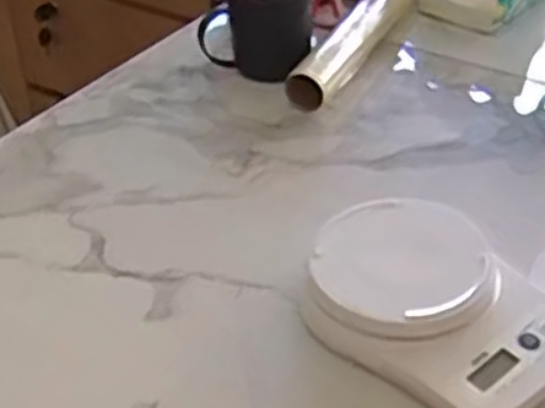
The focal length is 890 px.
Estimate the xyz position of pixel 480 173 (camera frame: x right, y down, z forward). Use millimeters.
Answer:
(179, -26, 762)

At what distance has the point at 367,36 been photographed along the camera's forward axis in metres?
0.897

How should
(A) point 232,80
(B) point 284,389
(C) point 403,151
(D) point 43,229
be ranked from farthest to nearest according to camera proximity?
1. (A) point 232,80
2. (C) point 403,151
3. (D) point 43,229
4. (B) point 284,389

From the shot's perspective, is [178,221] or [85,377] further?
[178,221]

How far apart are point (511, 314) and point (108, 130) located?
40.7 centimetres

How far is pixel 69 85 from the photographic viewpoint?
135.0 centimetres

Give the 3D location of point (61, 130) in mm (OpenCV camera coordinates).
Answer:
(-192, -68, 825)

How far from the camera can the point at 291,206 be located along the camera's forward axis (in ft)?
2.422

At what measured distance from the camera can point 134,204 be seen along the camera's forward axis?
753 mm

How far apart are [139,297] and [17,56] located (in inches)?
31.66

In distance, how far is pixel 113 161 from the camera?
31.04 inches

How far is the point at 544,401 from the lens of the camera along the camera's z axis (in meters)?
0.555

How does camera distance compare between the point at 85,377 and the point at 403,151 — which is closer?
the point at 85,377

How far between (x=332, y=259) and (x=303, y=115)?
245 millimetres

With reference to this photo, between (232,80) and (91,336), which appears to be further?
(232,80)

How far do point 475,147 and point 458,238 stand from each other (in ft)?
0.594

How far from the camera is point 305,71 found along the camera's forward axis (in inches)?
32.49

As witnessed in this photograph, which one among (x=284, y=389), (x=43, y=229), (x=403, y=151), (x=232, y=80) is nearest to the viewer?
(x=284, y=389)

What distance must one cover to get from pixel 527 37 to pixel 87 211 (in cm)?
64.3

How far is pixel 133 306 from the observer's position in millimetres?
643

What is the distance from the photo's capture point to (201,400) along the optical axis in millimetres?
580

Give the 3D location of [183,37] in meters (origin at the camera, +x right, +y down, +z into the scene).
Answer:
(-0.092, -0.172, 0.914)

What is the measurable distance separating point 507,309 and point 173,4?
0.667m
